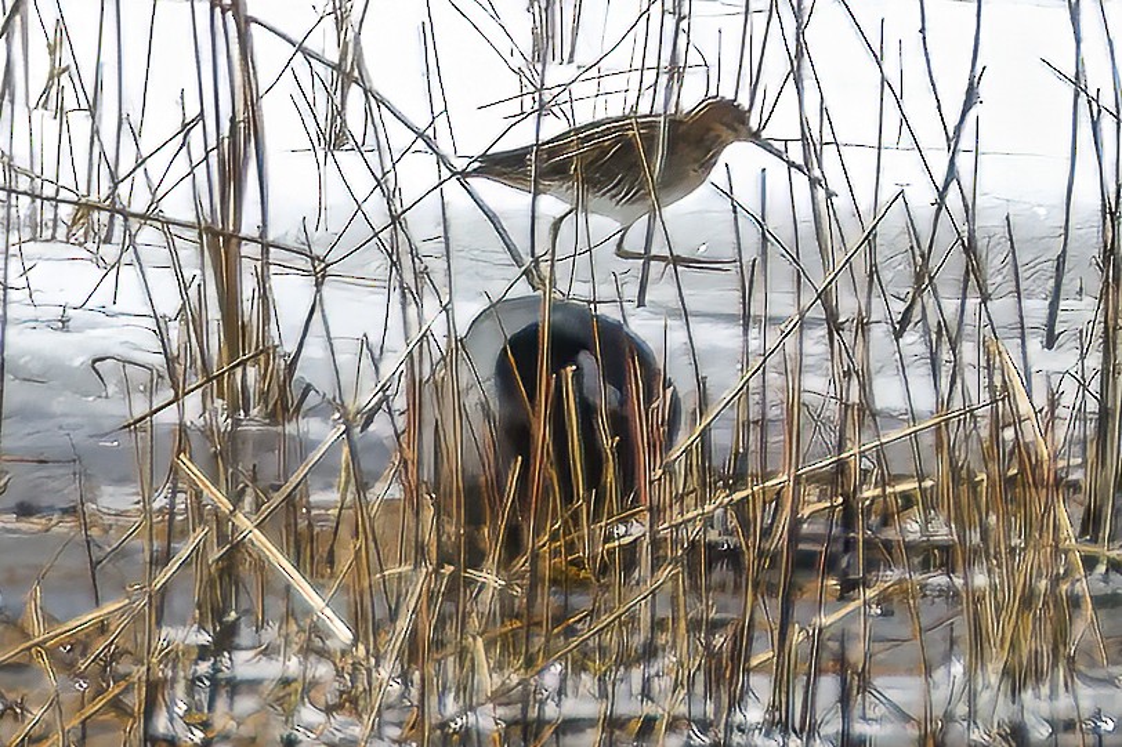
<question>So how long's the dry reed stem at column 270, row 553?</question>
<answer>Probably 16.5 cm.</answer>
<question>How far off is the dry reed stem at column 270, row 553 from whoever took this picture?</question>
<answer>That's 116.4 cm.</answer>
